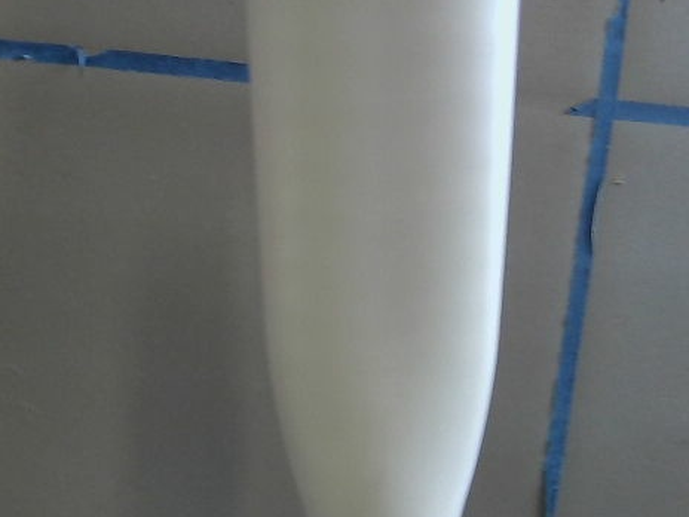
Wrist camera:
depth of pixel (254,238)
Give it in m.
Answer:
Roughly 0.361 m from the viewpoint.
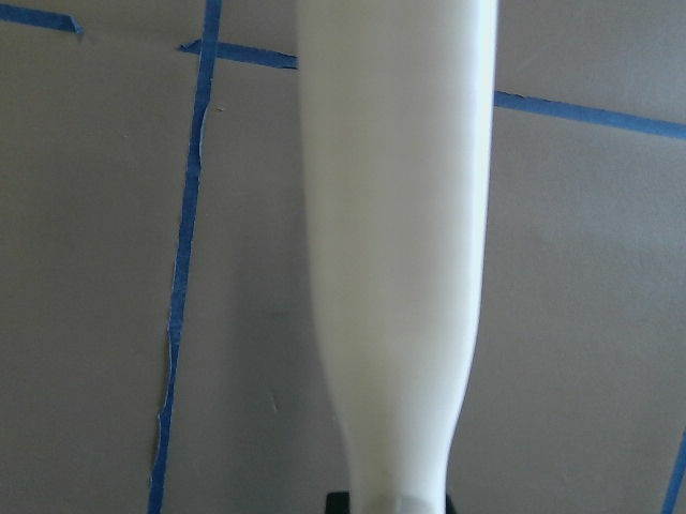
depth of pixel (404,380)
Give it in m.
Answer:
Roughly 0.125 m from the viewpoint.
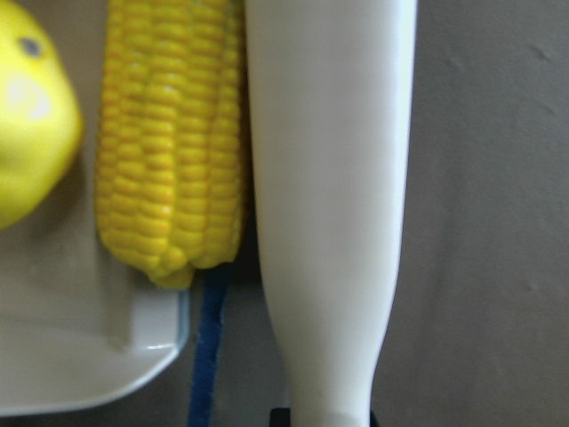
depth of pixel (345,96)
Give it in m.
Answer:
Roughly 0.100 m from the viewpoint.
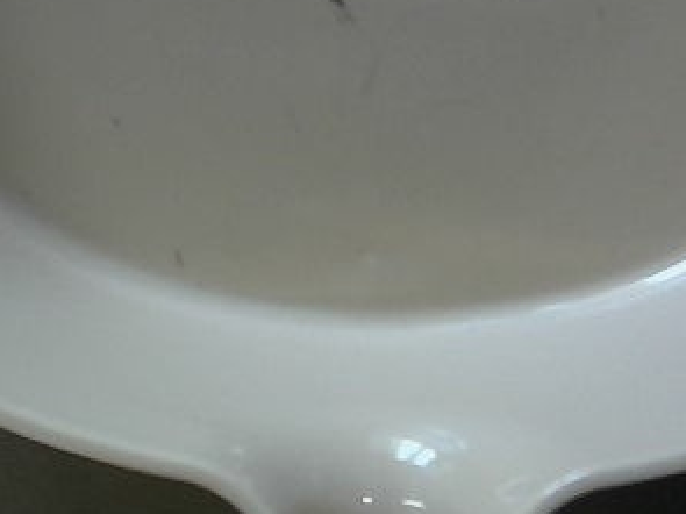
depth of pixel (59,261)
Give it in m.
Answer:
Roughly 0.191 m from the viewpoint.
